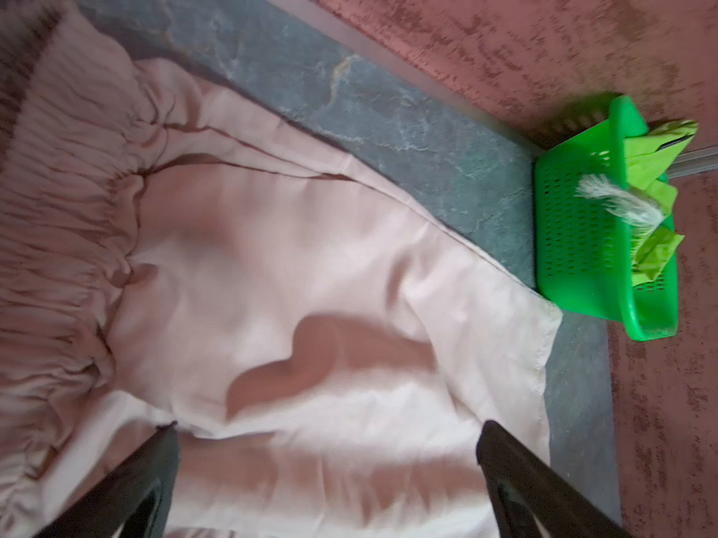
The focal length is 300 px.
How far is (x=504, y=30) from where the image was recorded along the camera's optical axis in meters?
0.274

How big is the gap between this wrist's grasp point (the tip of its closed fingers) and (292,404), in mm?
65

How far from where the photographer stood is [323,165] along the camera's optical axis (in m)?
0.201

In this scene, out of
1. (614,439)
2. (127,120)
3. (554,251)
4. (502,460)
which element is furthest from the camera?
(614,439)

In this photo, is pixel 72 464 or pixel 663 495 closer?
pixel 72 464

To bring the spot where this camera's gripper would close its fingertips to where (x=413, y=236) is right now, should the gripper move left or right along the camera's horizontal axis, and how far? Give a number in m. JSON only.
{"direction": "right", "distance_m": 0.053}

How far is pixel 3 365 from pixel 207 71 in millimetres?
149

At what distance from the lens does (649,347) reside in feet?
2.239

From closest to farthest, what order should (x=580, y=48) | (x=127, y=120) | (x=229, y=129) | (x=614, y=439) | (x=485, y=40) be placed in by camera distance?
1. (x=127, y=120)
2. (x=229, y=129)
3. (x=485, y=40)
4. (x=580, y=48)
5. (x=614, y=439)

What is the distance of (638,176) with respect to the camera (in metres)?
0.507

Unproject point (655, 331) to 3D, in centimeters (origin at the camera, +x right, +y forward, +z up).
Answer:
(37.1, 42.3, -7.3)

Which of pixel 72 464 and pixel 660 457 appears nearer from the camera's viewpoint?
pixel 72 464

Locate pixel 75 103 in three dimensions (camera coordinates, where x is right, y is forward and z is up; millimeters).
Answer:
(-120, 116, 65)

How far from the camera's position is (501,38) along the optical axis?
0.925ft

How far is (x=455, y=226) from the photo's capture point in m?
0.308

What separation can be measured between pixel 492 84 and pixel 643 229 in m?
0.210

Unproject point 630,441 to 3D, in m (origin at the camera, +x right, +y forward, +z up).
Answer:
(0.566, 0.701, -0.340)

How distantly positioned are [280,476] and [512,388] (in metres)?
0.299

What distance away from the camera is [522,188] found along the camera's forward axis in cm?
42.2

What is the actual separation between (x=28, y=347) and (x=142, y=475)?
0.072 m

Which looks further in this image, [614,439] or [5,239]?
[614,439]

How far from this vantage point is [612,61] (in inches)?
12.86

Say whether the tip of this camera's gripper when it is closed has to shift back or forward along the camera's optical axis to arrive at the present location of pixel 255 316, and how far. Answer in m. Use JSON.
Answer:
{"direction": "forward", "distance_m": 0.060}

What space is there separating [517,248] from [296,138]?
0.324 meters

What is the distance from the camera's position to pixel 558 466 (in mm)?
452

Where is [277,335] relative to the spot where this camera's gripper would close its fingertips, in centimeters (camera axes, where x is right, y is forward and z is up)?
(-3.5, 6.8, 1.7)

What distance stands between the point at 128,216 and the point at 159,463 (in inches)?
3.88
